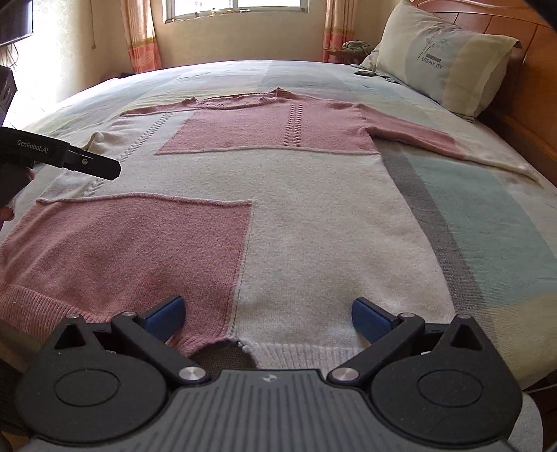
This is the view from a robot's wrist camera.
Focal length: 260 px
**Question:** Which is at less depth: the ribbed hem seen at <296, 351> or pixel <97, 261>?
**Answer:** ribbed hem seen at <296, 351>

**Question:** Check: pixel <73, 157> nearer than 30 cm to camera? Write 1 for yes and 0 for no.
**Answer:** 1

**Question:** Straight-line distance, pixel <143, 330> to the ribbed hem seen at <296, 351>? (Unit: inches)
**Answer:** 3.4

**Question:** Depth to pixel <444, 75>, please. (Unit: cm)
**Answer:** 53.6

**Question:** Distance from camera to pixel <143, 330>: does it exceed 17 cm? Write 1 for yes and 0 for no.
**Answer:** 0

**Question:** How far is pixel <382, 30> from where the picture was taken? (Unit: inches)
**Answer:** 66.4

